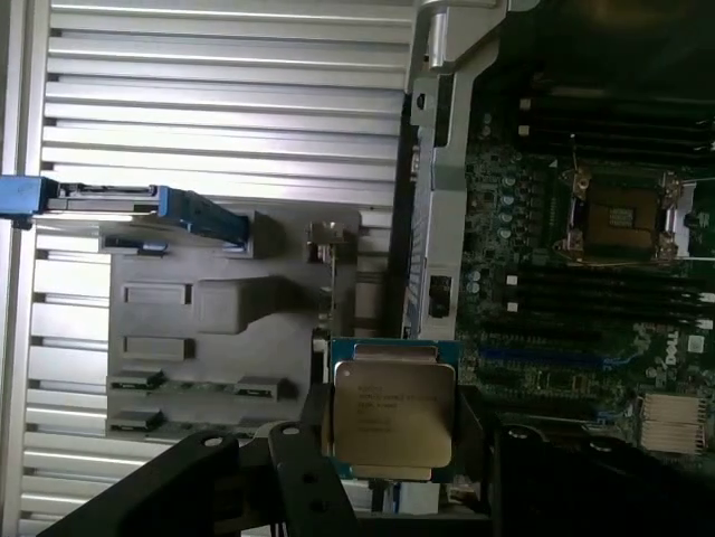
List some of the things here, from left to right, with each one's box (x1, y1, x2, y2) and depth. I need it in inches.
1. gray plastic panel: [107, 205, 360, 437], 14.7 in
2. green motherboard: [457, 103, 715, 479], 13.8 in

